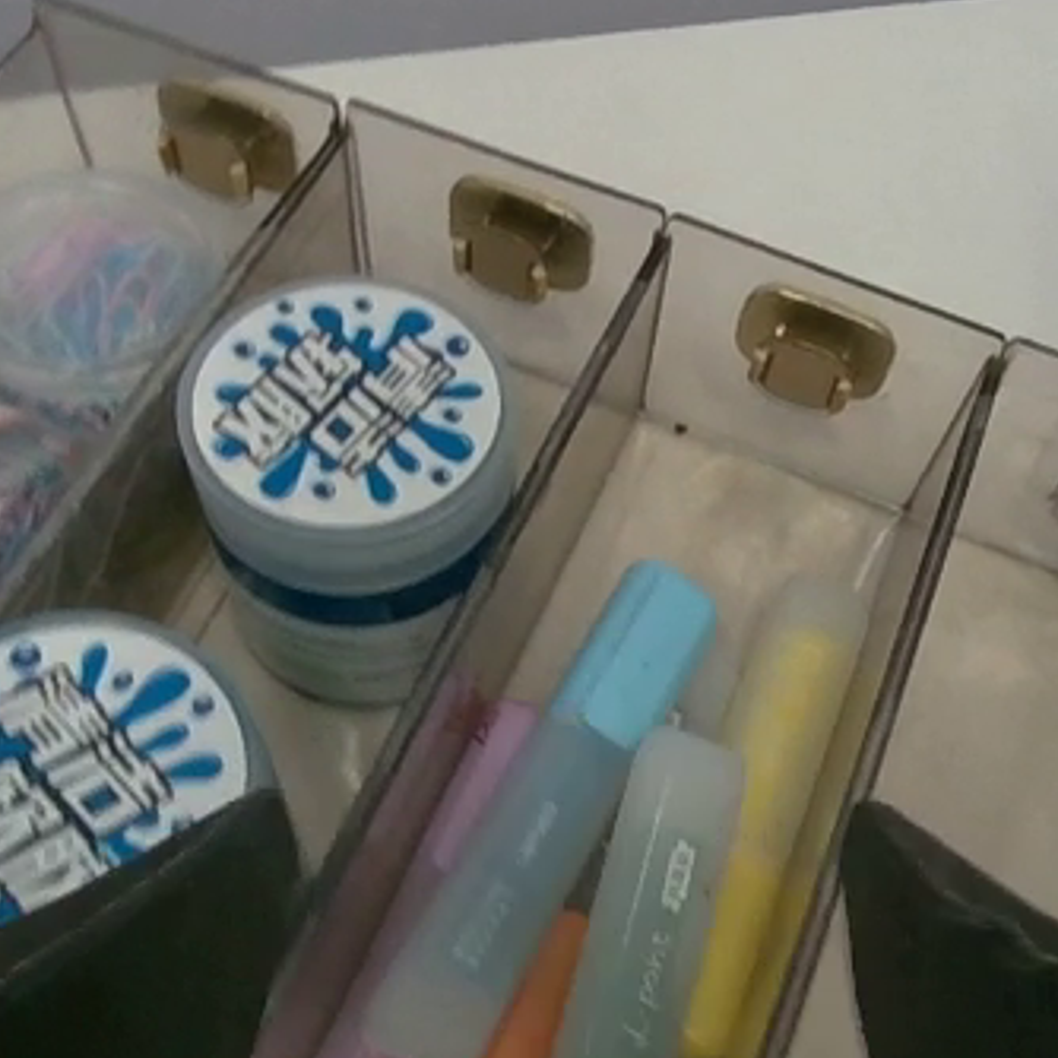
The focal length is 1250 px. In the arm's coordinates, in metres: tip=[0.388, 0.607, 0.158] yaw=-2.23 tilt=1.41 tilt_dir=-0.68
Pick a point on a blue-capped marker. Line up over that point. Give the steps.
Blue-capped marker: pixel (441, 999)
Going straight down, the gripper lands at: (516, 1040)
Offset right in the picture ≈ -0.014 m
Offset up in the picture ≈ 0.005 m
Picture right, in the arm's axes = (cos(yaw), sin(yaw)) = (cos(-2.23), sin(-2.23)) = (-0.612, -0.790)
Picture up, in the arm's axes = (-sin(yaw), cos(yaw)) = (0.790, -0.612)
Move = offset right · picture right + offset up · picture up = -0.014 · (-0.612, -0.790) + 0.005 · (0.790, -0.612) = (0.013, 0.008) m
Target = tip + move = (0.388, 0.607) + (0.013, 0.008) = (0.401, 0.615) m
Distance to move = √(0.013² + 0.008²) = 0.015 m
Lined up already (within 0.02 m)? 0.015 < 0.02, so yes
